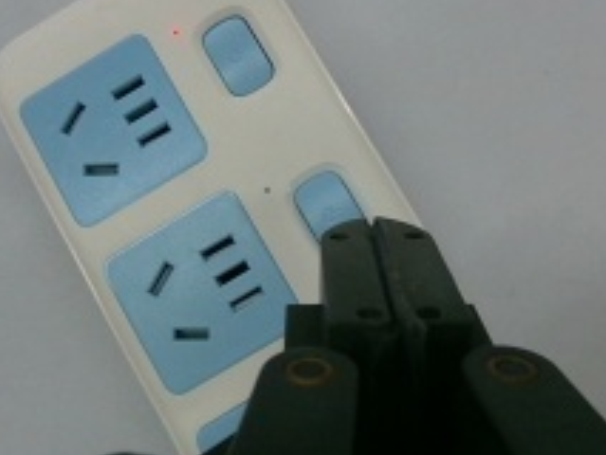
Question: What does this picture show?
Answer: A dark robot gripper is positioned over a power strip with sockets and switches, which lies on a plain pale surface.

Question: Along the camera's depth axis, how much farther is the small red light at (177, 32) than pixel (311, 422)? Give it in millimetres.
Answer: 78

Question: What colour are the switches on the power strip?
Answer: Light blue

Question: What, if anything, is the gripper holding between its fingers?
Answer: The gripper's fingers are closed together and aren't holding anything.

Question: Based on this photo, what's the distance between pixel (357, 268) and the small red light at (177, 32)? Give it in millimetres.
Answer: 79

